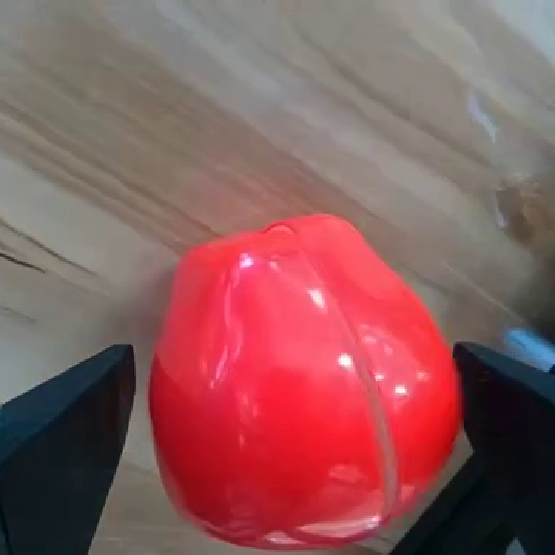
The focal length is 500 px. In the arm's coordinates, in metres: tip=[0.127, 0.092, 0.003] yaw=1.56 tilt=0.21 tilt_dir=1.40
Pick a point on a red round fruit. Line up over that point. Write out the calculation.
Red round fruit: at (306, 378)
Going straight down, the gripper lands at: (296, 364)
Offset right in the picture: about -0.007 m
Offset up in the picture: about 0.015 m (measured in the arm's xy plane; from this camera angle, the point appears below the landing spot)
Picture right, in the arm's axes = (cos(yaw), sin(yaw)) = (cos(1.56), sin(1.56)) = (0.011, 1.000)
Picture up, in the arm's axes = (-sin(yaw), cos(yaw)) = (-1.000, 0.011)
Move = offset right * picture right + offset up * picture up = -0.007 * (0.011, 1.000) + 0.015 * (-1.000, 0.011) = (-0.015, -0.007) m
Goal = tip + move = (0.127, 0.092) + (-0.015, -0.007) = (0.112, 0.085) m
Distance to move = sqrt((-0.015)^2 + (-0.007)^2) = 0.017 m
Lined up already (within 0.02 m)? 0.017 < 0.02, so yes
